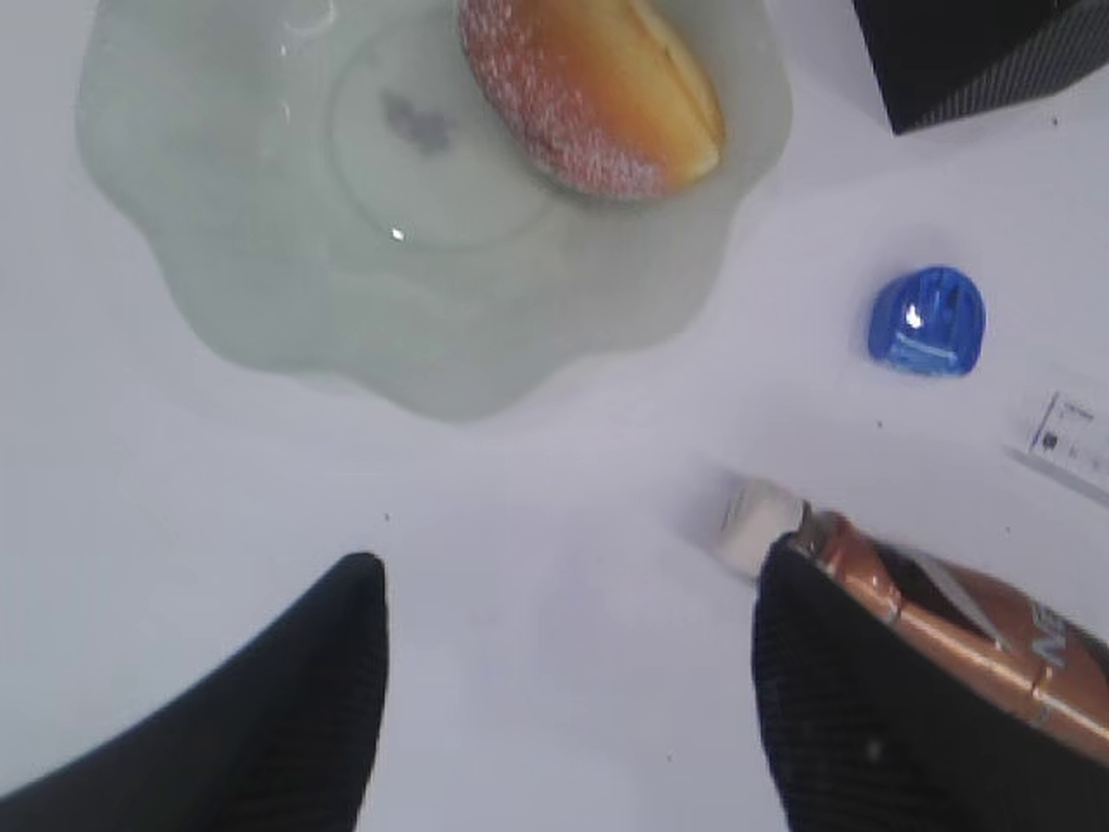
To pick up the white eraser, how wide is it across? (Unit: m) 0.018 m
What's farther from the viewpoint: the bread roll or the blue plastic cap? the blue plastic cap
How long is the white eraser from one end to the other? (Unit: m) 0.032 m
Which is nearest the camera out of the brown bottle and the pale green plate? the brown bottle
